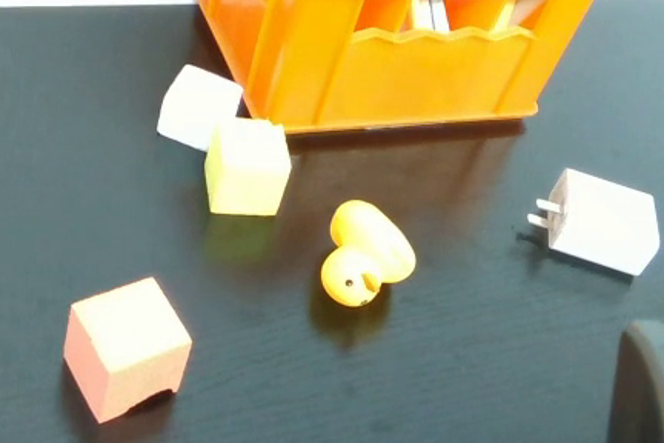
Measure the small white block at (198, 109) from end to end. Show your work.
Real span ≈ 4.5 cm
Edge pixels: (184, 144), (213, 74)
Apparent span = √((213 − 184)² + (144 − 74)²) = 76 px
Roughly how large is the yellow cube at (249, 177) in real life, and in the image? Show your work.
Real span ≈ 5.1 cm
Edge pixels: (249, 120), (249, 214)
Apparent span = 214 − 120 = 94 px
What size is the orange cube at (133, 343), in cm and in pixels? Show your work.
Real span ≈ 5.1 cm
Edge pixels: (71, 370), (180, 323)
Apparent span = √((180 − 71)² + (370 − 323)²) = 119 px
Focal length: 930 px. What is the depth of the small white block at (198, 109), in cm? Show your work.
Distance = focal length × real span / apparent span = 930 × 4.5 / 76 = 55.1 cm
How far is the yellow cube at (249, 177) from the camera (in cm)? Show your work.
Distance = focal length × real span / apparent span = 930 × 5.1 / 94 = 50.5 cm
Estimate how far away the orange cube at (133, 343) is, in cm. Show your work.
Distance = focal length × real span / apparent span = 930 × 5.1 / 119 = 39.9 cm
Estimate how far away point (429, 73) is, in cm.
57.8
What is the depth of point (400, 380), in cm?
44.6
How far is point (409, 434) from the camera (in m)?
0.424
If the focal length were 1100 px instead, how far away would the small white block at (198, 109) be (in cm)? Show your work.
Distance = focal length × real span / apparent span = 1100 × 4.5 / 76 = 65.1 cm
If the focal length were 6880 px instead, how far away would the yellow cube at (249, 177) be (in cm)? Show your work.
Distance = focal length × real span / apparent span = 6880 × 5.1 / 94 = 373.3 cm
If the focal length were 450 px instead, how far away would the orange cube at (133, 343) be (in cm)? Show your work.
Distance = focal length × real span / apparent span = 450 × 5.1 / 119 = 19.3 cm
